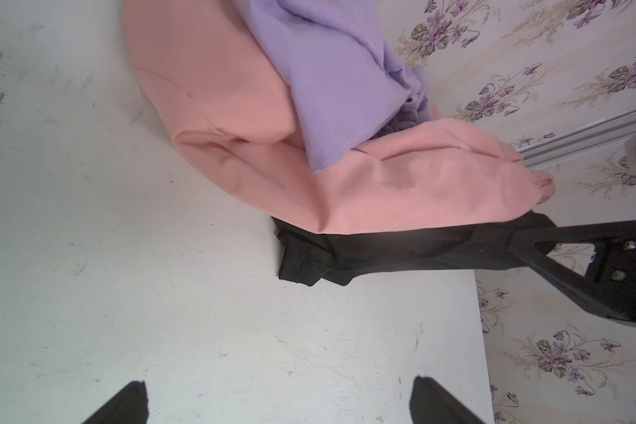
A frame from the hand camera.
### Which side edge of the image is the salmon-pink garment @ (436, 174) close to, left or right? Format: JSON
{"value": "right"}

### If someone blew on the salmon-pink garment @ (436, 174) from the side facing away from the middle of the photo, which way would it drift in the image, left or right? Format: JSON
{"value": "left"}

